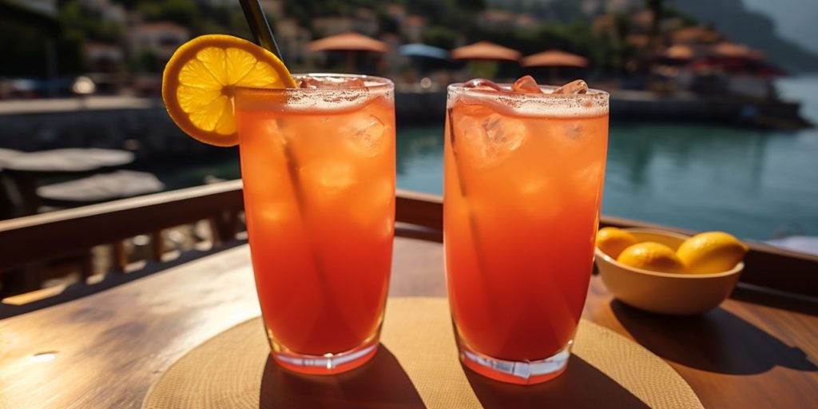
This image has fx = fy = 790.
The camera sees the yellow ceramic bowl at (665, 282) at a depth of 28.7 inches.
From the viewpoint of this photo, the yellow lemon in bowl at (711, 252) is 30.2 inches away.
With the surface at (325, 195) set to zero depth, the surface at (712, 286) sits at 3.8 inches.
